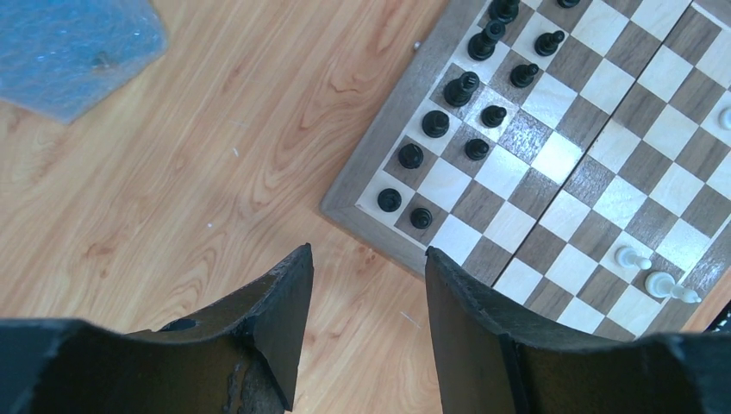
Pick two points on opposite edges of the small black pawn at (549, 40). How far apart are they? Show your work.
True size ~ 2.0 cm
Endpoints: (537, 53), (559, 31)
Size in the image = sqrt((559 - 537)**2 + (53 - 31)**2) = 31 px
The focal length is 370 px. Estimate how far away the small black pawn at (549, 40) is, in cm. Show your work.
Depth = focal length * true size / size in the image = 370 * 2.0 / 31 = 23.9 cm
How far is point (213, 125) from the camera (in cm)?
29.8
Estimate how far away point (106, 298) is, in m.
0.315
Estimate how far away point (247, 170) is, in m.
0.302
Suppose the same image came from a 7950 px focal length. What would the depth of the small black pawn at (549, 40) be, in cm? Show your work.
Depth = focal length * true size / size in the image = 7950 * 2.0 / 31 = 512.9 cm
